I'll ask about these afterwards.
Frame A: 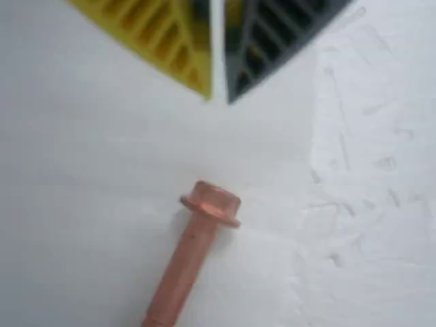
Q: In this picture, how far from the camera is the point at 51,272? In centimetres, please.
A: approximately 24 centimeters
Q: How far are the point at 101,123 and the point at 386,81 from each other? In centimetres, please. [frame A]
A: approximately 21 centimeters
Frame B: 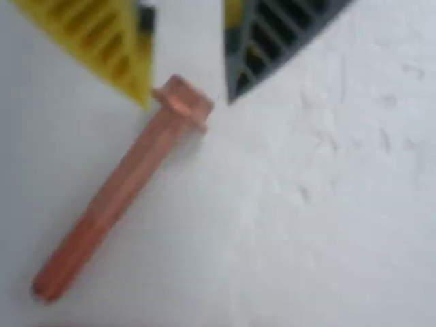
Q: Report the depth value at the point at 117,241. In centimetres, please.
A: approximately 21 centimeters
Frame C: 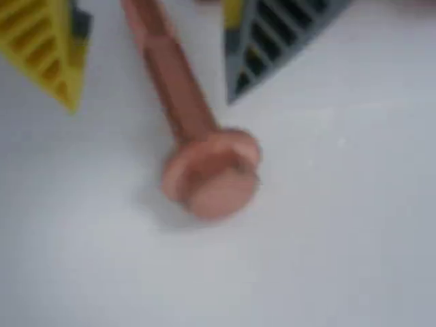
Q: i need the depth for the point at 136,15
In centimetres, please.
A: approximately 12 centimeters
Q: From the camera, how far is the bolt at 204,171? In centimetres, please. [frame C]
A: approximately 12 centimeters
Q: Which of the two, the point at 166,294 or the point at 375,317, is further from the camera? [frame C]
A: the point at 375,317
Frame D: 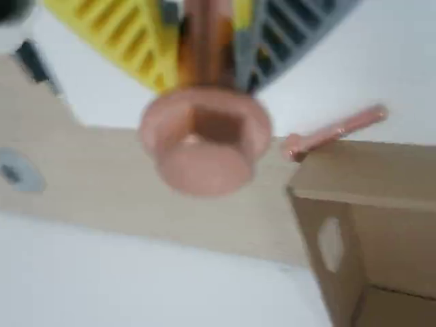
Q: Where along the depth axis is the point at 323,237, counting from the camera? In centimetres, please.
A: approximately 41 centimeters
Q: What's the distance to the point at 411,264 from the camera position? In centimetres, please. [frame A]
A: approximately 21 centimeters
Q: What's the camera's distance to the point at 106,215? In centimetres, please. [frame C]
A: approximately 16 centimeters
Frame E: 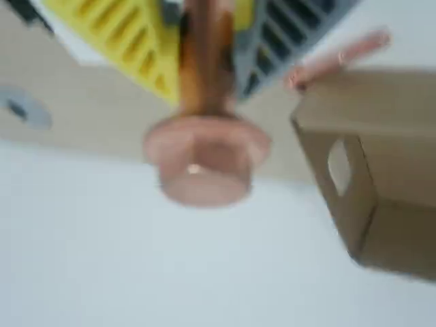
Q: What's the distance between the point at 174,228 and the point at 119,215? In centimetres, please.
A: approximately 8 centimeters
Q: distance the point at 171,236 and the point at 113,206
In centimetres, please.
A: approximately 9 centimeters
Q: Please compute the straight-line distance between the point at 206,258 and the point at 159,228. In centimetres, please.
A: approximately 8 centimeters
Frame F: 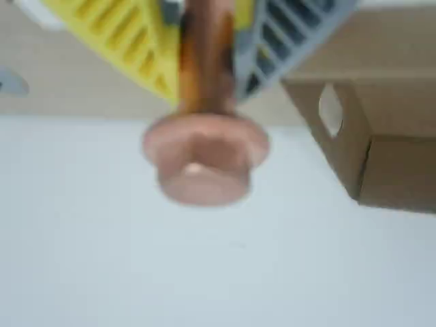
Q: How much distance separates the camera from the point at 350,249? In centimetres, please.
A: approximately 38 centimeters
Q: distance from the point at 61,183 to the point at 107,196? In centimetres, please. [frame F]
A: approximately 7 centimeters
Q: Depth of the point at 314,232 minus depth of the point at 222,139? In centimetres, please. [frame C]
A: approximately 7 centimeters
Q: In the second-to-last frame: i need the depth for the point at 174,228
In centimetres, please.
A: approximately 42 centimeters
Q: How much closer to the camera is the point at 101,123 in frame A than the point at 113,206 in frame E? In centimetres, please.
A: 18 centimeters
